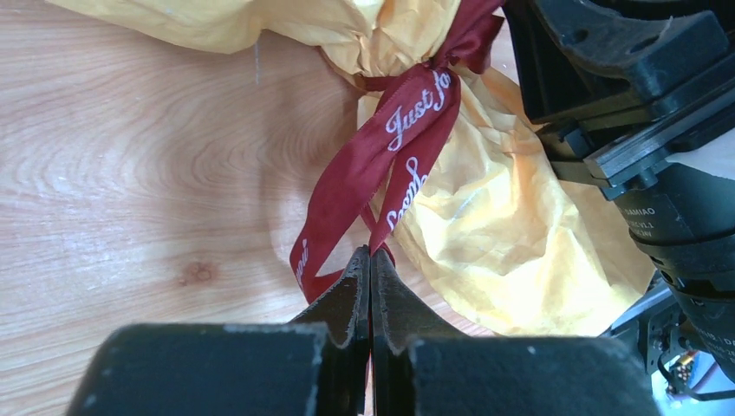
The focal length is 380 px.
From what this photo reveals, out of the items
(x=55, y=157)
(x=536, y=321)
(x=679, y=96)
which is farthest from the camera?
(x=536, y=321)

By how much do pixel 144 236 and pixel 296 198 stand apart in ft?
0.231

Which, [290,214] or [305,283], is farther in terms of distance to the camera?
[290,214]

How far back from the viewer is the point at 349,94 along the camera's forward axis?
20.4 cm

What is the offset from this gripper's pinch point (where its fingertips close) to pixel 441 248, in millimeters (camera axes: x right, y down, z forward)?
(31, -1, 14)

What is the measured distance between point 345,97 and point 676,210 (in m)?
0.154

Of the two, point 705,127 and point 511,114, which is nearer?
point 705,127

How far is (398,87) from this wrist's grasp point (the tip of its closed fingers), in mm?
69

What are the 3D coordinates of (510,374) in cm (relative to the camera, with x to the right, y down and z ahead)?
(1.2, 1.4, 3.2)

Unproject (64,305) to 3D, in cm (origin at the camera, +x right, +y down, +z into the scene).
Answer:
(-12.6, 3.8, 15.0)

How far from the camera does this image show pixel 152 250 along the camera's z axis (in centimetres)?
16.4

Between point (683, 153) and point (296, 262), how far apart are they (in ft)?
0.454

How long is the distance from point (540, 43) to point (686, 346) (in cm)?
46.8

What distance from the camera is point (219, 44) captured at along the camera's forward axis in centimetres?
15.3

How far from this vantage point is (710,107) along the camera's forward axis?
9.6 cm

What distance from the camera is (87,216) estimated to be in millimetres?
151

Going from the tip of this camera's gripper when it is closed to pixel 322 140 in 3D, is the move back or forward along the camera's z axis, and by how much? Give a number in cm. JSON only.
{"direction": "forward", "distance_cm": 5.0}

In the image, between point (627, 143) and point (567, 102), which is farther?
point (567, 102)

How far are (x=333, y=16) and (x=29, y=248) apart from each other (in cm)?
14.6

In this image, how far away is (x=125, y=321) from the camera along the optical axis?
0.529 feet

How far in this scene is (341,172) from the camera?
0.148 m

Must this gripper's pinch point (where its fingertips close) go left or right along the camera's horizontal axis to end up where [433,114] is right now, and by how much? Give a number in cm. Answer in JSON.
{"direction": "right", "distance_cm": 2.5}

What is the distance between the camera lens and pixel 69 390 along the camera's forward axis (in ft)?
0.504

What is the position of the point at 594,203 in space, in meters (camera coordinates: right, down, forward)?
(0.104, -0.004, 0.176)

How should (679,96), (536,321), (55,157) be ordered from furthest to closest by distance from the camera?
(536,321), (55,157), (679,96)

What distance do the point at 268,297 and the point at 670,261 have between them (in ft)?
0.576

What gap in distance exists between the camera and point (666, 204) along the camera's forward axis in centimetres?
12.8
